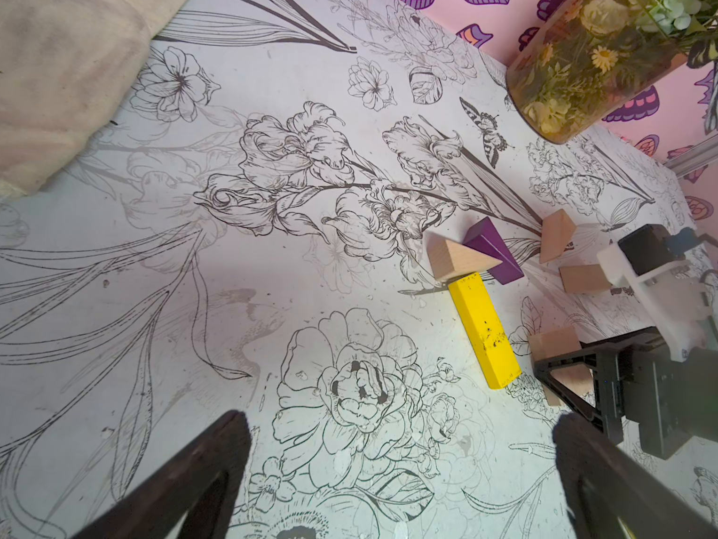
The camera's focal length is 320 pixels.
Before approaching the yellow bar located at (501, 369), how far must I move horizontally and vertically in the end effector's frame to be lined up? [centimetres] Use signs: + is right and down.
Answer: (+8.2, +11.5)
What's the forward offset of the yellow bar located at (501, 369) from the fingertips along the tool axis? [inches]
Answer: 5.2
